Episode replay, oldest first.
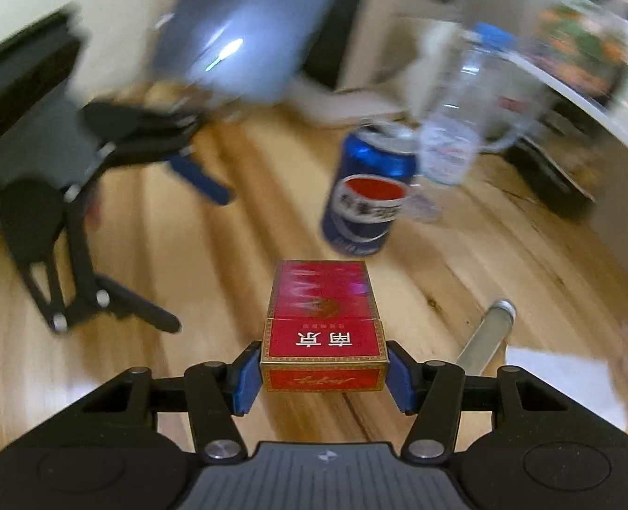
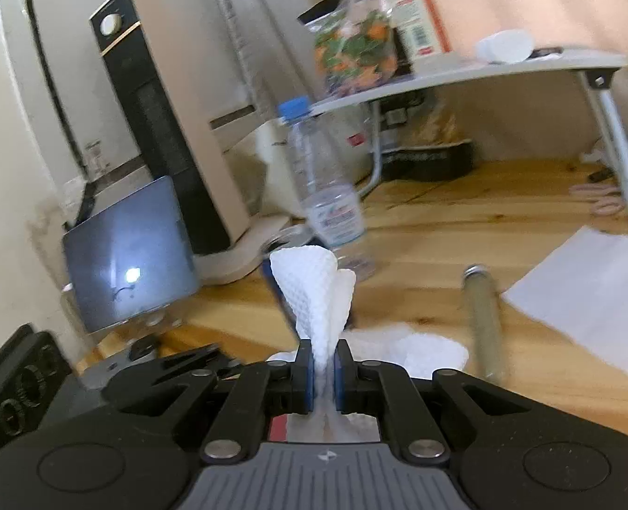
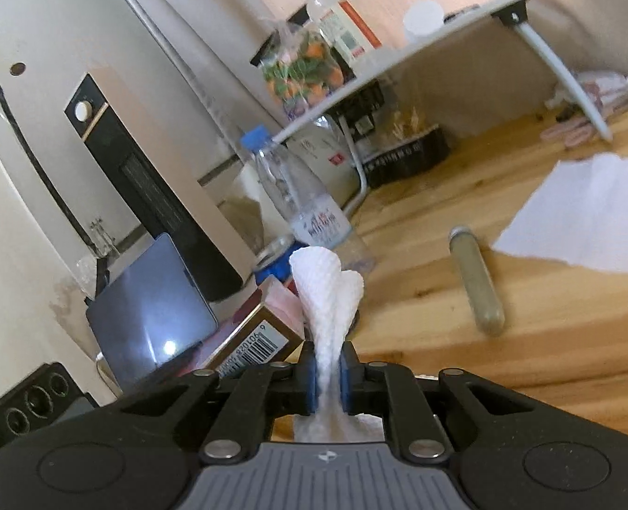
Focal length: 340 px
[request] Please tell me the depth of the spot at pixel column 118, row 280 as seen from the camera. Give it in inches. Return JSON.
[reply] {"value_in": 20.3}
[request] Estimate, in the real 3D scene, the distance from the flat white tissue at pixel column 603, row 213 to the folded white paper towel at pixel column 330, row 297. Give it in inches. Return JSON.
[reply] {"value_in": 10.5}
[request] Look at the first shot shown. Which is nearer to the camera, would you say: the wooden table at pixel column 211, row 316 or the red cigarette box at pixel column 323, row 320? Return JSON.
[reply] {"value": "red cigarette box"}
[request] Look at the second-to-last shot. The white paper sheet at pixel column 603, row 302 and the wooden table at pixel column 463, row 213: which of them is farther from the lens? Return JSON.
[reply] {"value": "wooden table"}
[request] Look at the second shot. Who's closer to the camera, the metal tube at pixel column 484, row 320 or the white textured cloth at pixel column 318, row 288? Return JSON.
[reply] {"value": "white textured cloth"}
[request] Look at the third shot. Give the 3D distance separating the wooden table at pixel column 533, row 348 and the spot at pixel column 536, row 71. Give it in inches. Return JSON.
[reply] {"value_in": 21.0}
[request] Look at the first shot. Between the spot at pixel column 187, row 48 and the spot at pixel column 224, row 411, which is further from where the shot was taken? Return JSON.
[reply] {"value": "spot at pixel column 187, row 48"}
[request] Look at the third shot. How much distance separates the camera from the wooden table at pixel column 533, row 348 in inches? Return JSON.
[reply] {"value_in": 7.3}
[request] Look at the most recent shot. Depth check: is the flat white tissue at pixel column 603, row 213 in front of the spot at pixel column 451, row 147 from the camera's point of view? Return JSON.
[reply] {"value": true}
